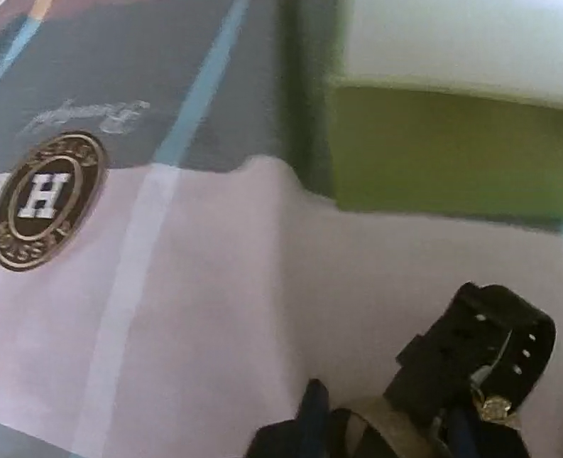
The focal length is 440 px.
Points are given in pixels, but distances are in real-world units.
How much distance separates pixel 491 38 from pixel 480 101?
0.497 ft

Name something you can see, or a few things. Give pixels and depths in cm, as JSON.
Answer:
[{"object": "black watch", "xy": [477, 346], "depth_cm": 10.2}]

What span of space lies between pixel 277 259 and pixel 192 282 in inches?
1.57

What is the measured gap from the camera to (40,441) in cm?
15.5

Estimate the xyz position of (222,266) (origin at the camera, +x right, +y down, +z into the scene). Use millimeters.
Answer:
(-24, 15, 178)

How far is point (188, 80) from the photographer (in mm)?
236

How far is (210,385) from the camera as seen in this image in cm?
15.6

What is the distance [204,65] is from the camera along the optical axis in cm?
24.1

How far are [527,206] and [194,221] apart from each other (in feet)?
0.465

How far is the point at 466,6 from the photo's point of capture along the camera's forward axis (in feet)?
0.791

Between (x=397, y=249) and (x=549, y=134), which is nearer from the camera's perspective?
(x=549, y=134)

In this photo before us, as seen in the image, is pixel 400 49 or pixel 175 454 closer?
pixel 175 454

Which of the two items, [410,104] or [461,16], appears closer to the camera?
[410,104]

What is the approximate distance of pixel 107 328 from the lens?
17.4 centimetres

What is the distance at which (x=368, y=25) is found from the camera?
239mm

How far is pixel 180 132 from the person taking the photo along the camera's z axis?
217 mm

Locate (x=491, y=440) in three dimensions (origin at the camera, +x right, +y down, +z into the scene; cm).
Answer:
(4.3, 4.5, 7.7)

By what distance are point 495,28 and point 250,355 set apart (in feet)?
0.765
